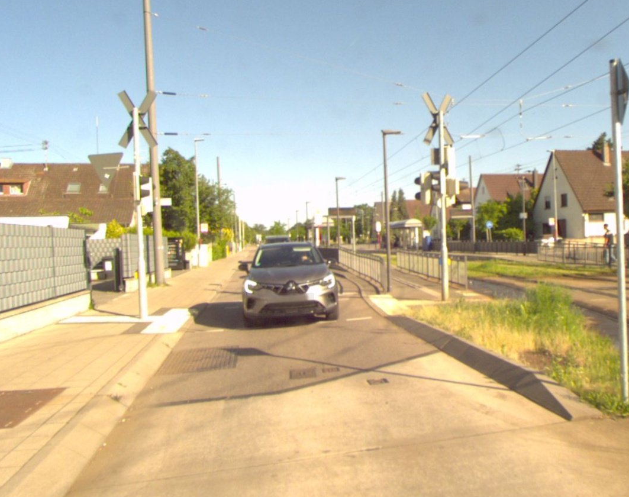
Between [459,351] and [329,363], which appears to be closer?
[459,351]

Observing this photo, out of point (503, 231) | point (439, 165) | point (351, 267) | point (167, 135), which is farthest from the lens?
point (503, 231)

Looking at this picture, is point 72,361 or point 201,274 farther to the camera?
point 201,274

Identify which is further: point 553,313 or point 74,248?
point 74,248

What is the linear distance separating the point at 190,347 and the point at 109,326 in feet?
9.45

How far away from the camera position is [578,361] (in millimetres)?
5955

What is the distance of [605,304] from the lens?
1098cm

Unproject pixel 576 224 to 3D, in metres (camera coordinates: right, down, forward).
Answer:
(25.55, -2.28, 49.33)

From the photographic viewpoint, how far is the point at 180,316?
13414 millimetres

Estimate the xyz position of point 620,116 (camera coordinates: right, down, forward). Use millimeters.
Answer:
(2539, -1087, 4164)

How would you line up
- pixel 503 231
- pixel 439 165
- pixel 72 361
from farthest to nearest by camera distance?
pixel 503 231 > pixel 439 165 > pixel 72 361

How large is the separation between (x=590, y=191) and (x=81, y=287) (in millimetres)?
47914

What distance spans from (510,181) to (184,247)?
165 feet

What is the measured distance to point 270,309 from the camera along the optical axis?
9652 millimetres

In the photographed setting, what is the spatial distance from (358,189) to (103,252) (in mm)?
38218

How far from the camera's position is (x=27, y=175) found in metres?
58.4

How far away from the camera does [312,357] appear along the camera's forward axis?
26.0ft

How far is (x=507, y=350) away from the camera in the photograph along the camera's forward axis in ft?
21.7

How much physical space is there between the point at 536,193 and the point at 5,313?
202 ft

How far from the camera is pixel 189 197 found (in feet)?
147

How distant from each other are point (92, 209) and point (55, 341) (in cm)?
3510

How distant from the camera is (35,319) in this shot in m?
10.4

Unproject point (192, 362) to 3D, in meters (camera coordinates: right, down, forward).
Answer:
(-1.73, 1.69, 8.28)
